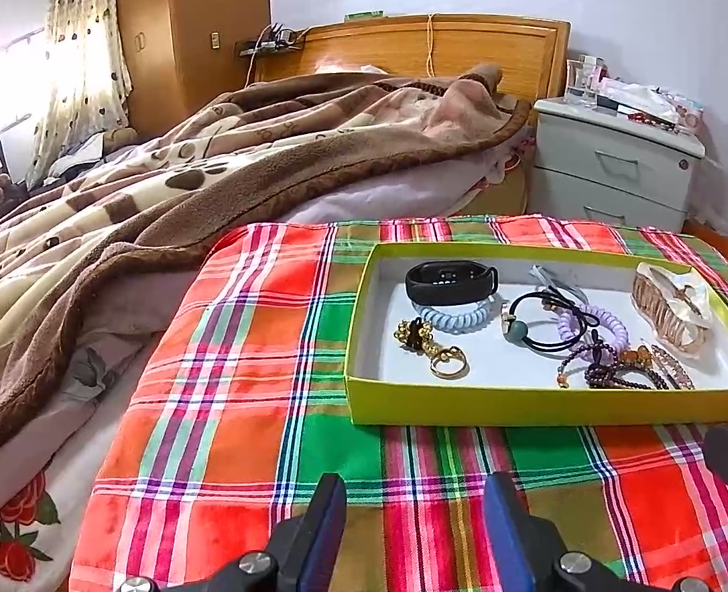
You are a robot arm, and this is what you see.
Which lies at a shorter distance from the camera: pixel [149, 448] or pixel [339, 265]?
Pixel [149, 448]
How far is pixel [318, 162] away from pixel [665, 293]?
Roughly 50.9 cm
From the camera's point of view, which is nearer: pixel [665, 293] or pixel [704, 237]?
Pixel [665, 293]
Is pixel [318, 162] located more distant from the camera compared to pixel [588, 124]? Reply YES or NO.
NO
How far away does pixel [362, 226] sit from the point where this was shot?
Roughly 40.7 cm
Give an estimate of the distance between pixel [149, 448] and pixel [704, 237].
Roughly 127.4 cm
